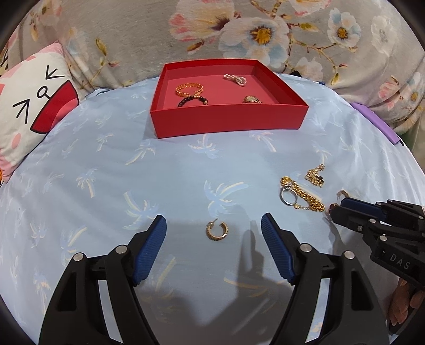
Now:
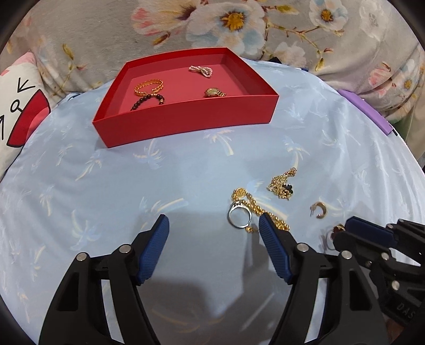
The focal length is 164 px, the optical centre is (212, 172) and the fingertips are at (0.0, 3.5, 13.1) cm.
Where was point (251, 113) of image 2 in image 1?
[284, 120]
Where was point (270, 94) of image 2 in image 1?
[301, 105]
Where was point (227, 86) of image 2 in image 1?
[260, 95]
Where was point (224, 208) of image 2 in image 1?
[276, 190]
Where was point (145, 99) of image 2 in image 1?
[188, 99]
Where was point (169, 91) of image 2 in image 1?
[210, 94]
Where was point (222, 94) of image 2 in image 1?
[260, 102]
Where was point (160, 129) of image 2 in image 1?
[206, 126]
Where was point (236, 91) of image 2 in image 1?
[268, 100]
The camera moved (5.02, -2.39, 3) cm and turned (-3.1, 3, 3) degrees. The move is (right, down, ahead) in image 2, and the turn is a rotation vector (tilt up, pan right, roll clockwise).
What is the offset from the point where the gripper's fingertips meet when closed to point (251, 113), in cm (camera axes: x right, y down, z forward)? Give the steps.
Match in image 1: (284, 120)
Lens distortion: too large to triangulate
Depth: about 20.3 cm
Right of the camera: about 5.1 cm
Down from the camera: about -7.7 cm
From the fingertips = (right, down, depth) - fingertips = (5.1, -7.7, 20.3) - (0.0, 3.5, 13.1) = (5.1, -11.2, 7.2) cm
Between the fingers? no
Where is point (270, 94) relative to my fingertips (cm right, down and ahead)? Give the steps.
Match in image 1: (301, 105)
Lens distortion: too large to triangulate
Depth: about 20.2 cm
Right of the camera: about 8.2 cm
Down from the camera: about -11.0 cm
From the fingertips = (right, down, depth) - fingertips = (8.2, -11.0, 20.2) - (0.0, 3.5, 13.1) = (8.2, -14.5, 7.1) cm
Between the fingers? no
